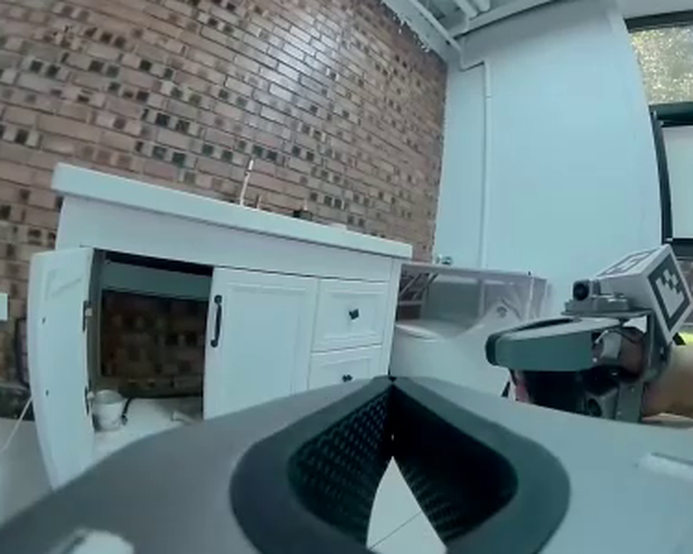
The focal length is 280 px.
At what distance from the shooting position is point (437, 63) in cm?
178.6

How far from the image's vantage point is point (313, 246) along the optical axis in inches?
31.48

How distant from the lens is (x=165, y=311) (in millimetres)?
985

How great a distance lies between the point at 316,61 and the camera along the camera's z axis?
1.199 metres

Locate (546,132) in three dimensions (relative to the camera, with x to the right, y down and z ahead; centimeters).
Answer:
(118.8, -86.9, 127.8)

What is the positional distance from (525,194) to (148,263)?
1888mm

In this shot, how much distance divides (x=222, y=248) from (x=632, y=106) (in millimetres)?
2015

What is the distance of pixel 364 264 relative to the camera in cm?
92.5

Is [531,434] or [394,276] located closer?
[531,434]

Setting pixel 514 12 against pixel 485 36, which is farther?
pixel 485 36

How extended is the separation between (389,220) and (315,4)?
132.1cm

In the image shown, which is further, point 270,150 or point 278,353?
point 270,150

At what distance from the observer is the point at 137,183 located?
483mm

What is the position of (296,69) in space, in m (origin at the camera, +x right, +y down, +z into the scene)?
(-0.274, -0.991, 1.143)

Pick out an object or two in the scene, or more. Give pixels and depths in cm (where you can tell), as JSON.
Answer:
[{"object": "closed door", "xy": [259, 346], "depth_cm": 73.9}, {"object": "brick wall", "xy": [78, 17]}]

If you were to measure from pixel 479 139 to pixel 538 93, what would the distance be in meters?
0.514

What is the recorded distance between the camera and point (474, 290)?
5.362 feet

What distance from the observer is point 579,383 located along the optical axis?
0.187 metres
